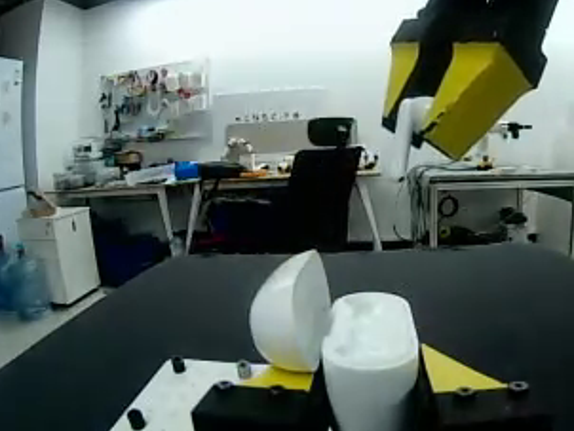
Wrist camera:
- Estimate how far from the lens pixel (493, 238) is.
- Its depth is about 2.68m.
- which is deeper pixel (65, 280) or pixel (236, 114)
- pixel (236, 114)
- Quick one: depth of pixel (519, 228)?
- It's roughly 2.75m from the lens.
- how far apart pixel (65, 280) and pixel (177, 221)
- Close to 1.04m.
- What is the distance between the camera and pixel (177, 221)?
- Roughly 3.11m.
